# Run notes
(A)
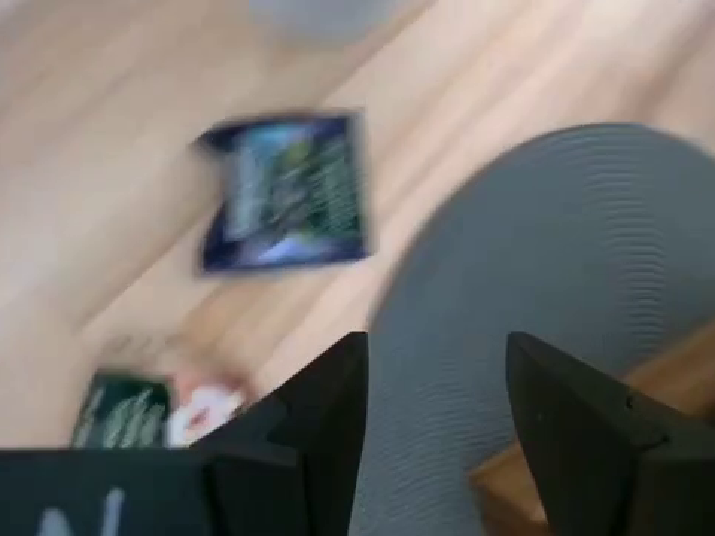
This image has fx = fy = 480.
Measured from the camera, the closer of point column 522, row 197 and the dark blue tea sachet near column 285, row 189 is the dark blue tea sachet near column 285, row 189.
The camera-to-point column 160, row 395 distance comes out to 18.2 cm.
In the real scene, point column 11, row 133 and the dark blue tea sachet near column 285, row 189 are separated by 9.4 cm, point to point.
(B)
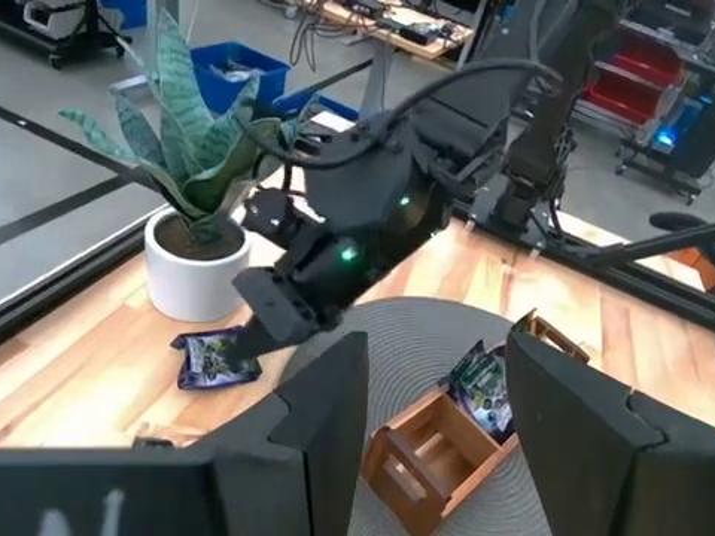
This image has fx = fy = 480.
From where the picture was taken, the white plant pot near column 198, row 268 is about 43.6 cm away.
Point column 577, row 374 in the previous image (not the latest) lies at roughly 7.8 cm from the camera.
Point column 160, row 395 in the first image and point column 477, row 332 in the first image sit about 14.1 cm from each other.
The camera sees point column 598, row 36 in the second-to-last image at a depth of 26.3 cm.
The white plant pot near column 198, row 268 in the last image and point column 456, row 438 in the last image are 27.1 cm apart.
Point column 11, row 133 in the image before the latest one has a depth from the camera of 17.4 cm.
